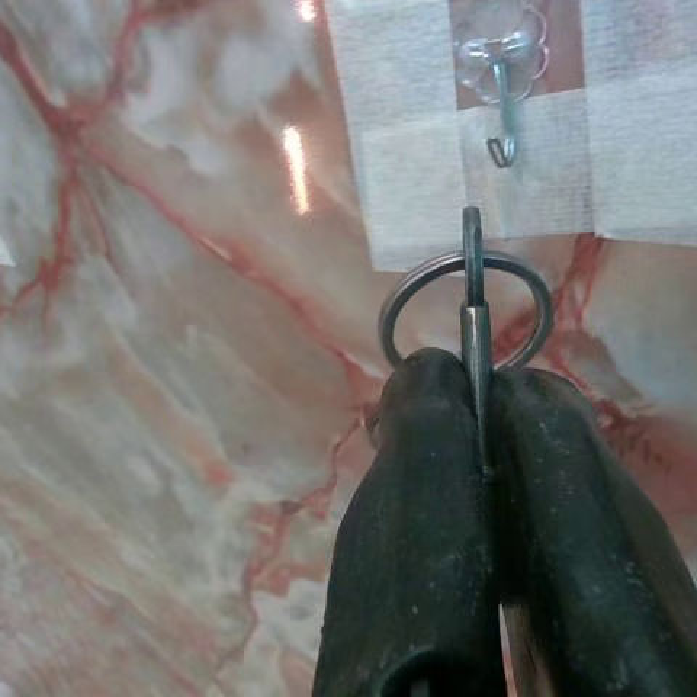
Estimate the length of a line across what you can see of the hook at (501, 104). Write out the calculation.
Real size ≈ 2.5 cm
Endpoints: (501, 60), (501, 167)
Size in the image = 167 - 60 = 107 px
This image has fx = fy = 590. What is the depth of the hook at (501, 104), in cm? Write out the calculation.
Distance = focal length * real size / size in the image = 590 * 2.5 / 107 = 13.8 cm
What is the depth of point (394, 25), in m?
0.145
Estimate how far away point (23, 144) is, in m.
0.230
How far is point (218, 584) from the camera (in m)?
0.339
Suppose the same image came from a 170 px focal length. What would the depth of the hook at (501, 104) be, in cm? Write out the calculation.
Distance = focal length * real size / size in the image = 170 * 2.5 / 107 = 4.0 cm
